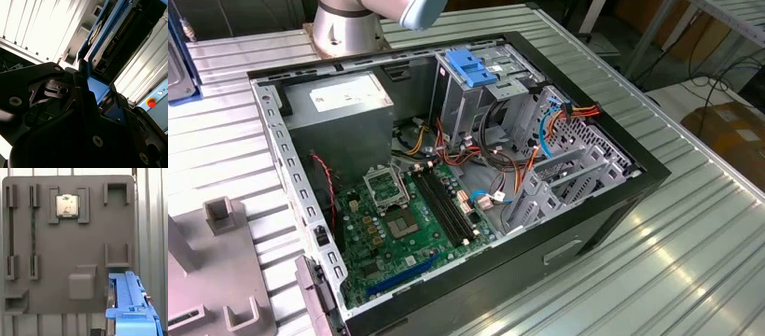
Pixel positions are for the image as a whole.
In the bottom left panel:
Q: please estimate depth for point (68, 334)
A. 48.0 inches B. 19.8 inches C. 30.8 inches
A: B
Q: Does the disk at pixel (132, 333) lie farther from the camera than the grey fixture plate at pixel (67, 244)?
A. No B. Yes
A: A
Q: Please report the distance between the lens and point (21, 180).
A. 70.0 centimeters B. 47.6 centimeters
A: B
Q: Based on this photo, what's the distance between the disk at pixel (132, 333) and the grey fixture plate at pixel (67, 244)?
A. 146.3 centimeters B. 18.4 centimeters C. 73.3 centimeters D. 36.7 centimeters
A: D
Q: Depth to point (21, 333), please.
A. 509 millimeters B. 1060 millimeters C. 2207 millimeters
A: A
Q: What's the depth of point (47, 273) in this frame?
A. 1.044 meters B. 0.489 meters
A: B
